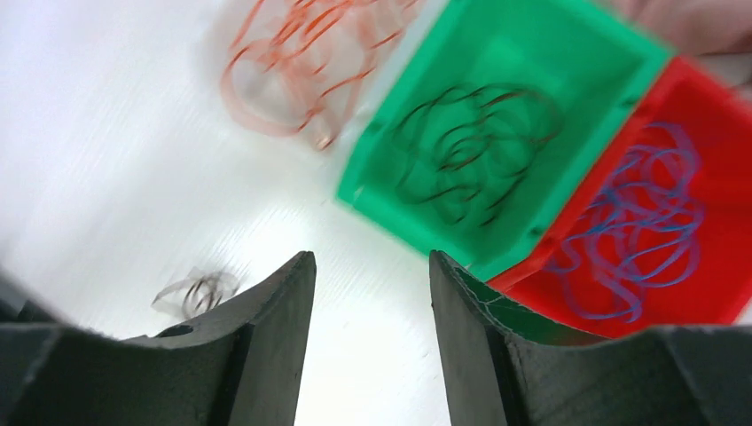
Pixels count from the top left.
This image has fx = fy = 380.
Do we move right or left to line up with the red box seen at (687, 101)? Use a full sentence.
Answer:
With respect to the fingers, the red box seen at (687, 101) is located on the right.
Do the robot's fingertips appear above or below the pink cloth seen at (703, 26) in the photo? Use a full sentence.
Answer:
In the photo, the robot's fingertips are below the pink cloth seen at (703, 26).
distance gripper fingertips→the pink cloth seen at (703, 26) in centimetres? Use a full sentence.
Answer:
Right now, the pink cloth is 25.7 cm from the gripper tips.
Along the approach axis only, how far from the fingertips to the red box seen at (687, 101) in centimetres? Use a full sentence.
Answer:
In the pointing direction, the distance still to close between the jaws and the red box seen at (687, 101) is 11.1 cm.
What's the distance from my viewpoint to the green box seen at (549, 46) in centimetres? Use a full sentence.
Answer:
The range from the camera to the green box seen at (549, 46) is 25.7 cm.
